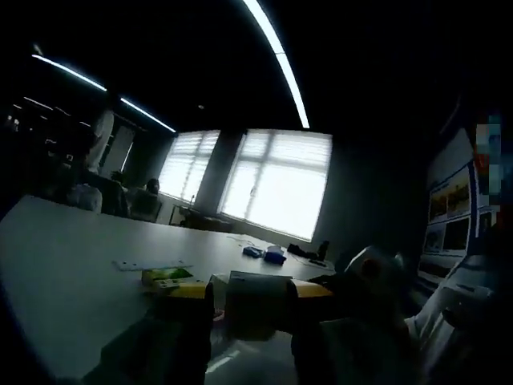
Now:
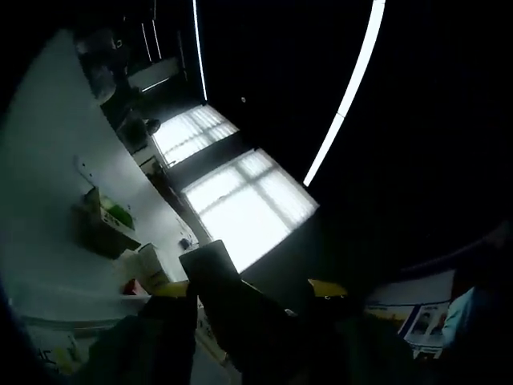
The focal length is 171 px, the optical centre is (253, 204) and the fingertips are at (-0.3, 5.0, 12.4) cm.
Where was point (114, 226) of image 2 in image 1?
[176, 284]
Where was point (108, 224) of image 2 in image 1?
[169, 287]
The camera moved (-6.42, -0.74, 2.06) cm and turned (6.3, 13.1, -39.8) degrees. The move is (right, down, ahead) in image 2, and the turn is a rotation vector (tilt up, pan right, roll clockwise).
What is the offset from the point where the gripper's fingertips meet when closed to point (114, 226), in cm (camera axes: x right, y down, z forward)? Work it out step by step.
Same point in image 1: (176, 284)
Lens distortion: too large to triangulate
Depth ≈ 20.3 cm
Right of the camera ≈ -22.3 cm
Down from the camera ≈ 3.5 cm
Offset = (right, down, depth) - fingertips = (-22.3, 3.5, 20.3) - (-0.3, 5.0, 12.4) = (-22.0, -1.5, 7.9) cm
Between the fingers? no
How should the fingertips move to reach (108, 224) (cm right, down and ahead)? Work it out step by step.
Same point in image 1: (169, 287)
Lens distortion: too large to triangulate
Depth ≈ 18.8 cm
Right of the camera ≈ -22.1 cm
Down from the camera ≈ 3.1 cm
Offset = (right, down, depth) - fingertips = (-22.1, 3.1, 18.8) - (-0.3, 5.0, 12.4) = (-21.8, -1.9, 6.4) cm
Between the fingers? no
